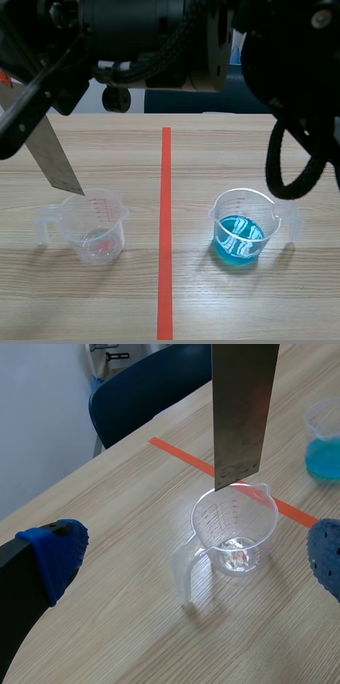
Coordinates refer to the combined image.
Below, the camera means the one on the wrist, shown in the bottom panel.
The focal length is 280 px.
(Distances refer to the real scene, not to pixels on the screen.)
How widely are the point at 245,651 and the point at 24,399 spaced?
1.260 metres

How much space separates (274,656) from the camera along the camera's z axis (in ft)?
0.913

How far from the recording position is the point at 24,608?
0.083 m

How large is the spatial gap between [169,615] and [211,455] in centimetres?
30.1

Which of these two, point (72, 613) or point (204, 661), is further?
point (72, 613)

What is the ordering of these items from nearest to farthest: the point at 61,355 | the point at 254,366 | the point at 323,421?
the point at 254,366
the point at 323,421
the point at 61,355

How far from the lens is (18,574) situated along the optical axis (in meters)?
0.079

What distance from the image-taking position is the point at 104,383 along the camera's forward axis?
661 mm

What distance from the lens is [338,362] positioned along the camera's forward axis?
0.618 metres

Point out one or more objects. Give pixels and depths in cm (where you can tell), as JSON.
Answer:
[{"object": "dark blue chair", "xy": [153, 387], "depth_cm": 71.9}, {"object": "clear measuring beaker", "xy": [234, 531]}, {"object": "grey metal strip", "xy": [241, 415], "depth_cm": 23.1}]

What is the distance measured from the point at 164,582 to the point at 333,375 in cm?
57.6

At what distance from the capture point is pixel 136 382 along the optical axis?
698 mm

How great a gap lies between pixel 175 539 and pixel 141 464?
20.1 cm

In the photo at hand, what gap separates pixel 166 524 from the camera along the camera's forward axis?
0.430 m

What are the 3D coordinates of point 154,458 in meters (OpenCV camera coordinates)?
(-0.031, -0.109, 0.550)

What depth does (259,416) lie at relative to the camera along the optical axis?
0.784 ft

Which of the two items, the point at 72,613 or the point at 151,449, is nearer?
the point at 72,613

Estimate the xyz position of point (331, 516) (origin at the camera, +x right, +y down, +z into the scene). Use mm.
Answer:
(218, 3, 368)
